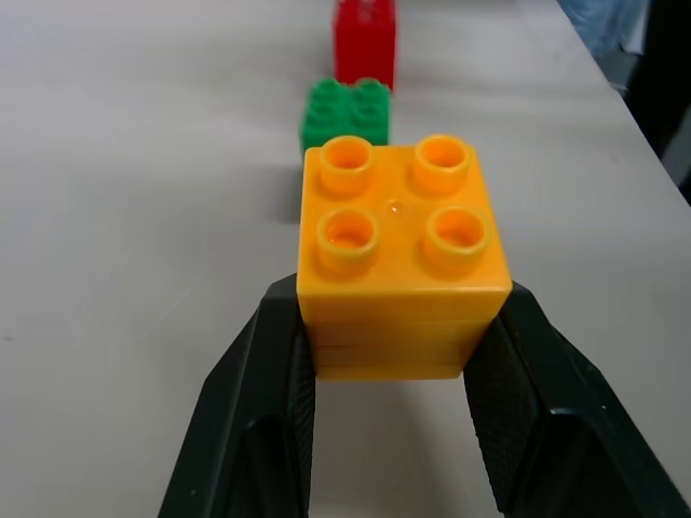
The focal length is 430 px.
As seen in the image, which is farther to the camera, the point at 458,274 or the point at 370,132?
the point at 370,132

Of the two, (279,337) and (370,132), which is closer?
(279,337)

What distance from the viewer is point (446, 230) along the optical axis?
71mm

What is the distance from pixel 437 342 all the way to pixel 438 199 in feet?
0.085

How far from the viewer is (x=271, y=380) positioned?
6.2 cm

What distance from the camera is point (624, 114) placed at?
0.224m

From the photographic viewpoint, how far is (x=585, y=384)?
0.062m

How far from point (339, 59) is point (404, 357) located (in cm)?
17.2

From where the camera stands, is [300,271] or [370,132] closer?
[300,271]

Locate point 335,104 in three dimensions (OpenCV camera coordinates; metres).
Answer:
(-0.004, -0.058, 0.159)

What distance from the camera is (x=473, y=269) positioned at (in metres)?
0.068

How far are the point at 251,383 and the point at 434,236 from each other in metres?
0.035

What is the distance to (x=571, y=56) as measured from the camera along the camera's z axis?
26.4 cm

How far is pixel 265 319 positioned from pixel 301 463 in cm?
2.4

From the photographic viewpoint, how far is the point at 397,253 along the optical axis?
7.0 centimetres

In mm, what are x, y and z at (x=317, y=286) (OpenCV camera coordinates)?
(-4, 4, 67)

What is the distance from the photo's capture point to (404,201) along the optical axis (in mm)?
77

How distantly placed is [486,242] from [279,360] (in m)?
0.037

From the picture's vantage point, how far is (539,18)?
0.979 feet

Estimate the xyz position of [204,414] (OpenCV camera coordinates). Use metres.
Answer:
(-0.020, 0.022, 0.060)
